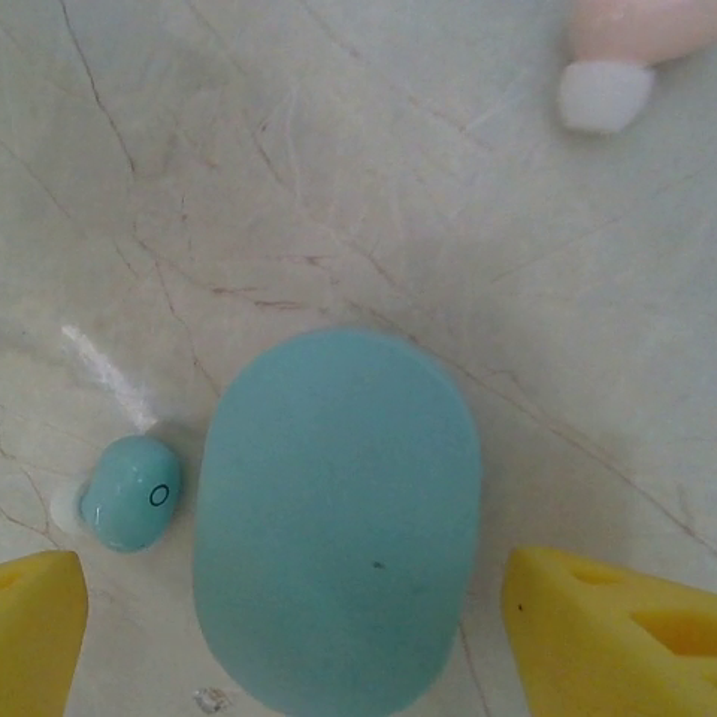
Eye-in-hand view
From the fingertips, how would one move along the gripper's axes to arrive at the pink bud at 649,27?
0.049 m right, 0.078 m up and 0.024 m forward to reach the pink bud at 649,27.
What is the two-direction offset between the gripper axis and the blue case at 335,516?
Jog 0.006 m right and 0.017 m up.
